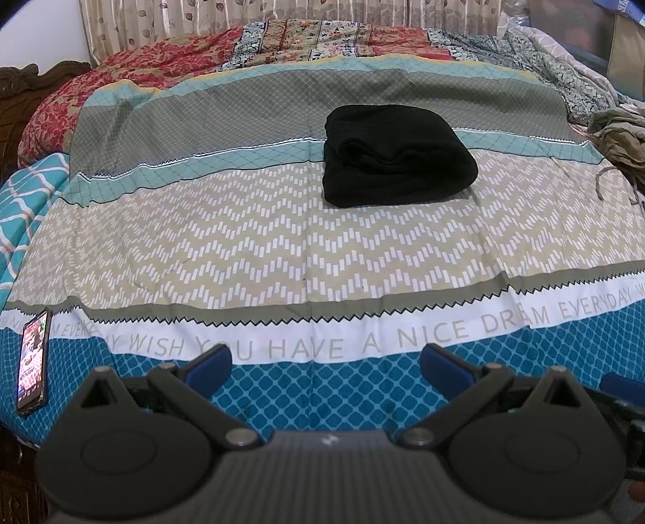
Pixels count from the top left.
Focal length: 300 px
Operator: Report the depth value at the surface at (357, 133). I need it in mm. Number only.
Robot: 355
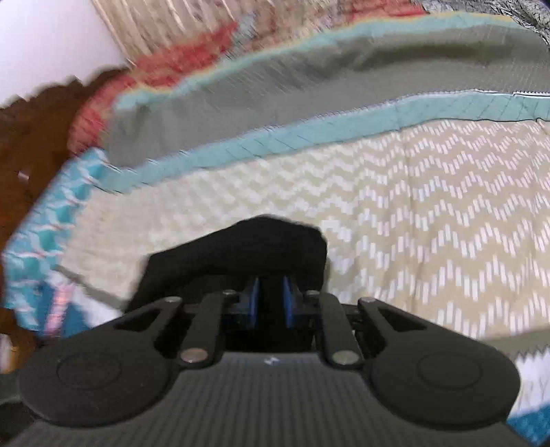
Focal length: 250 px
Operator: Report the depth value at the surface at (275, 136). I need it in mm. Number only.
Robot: 417
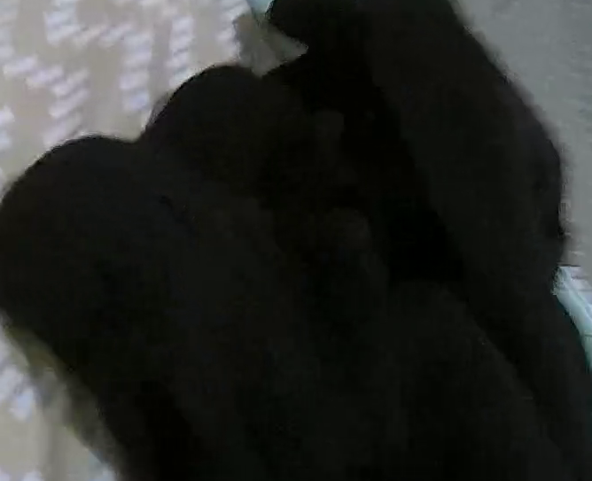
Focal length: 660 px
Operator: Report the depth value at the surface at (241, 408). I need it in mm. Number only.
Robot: 138
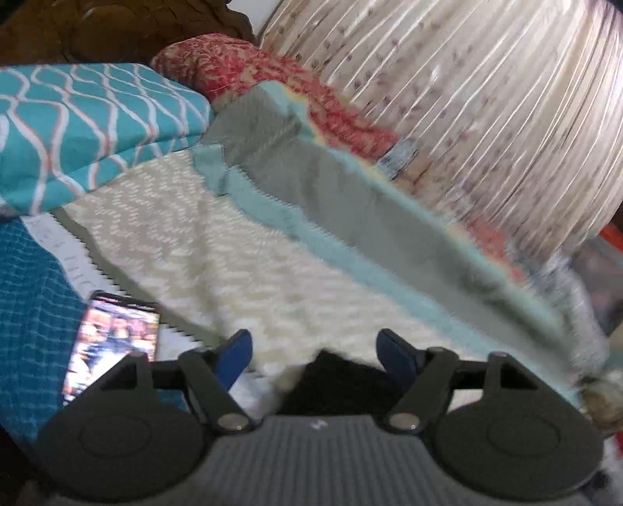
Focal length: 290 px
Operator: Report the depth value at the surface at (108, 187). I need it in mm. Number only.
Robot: 309
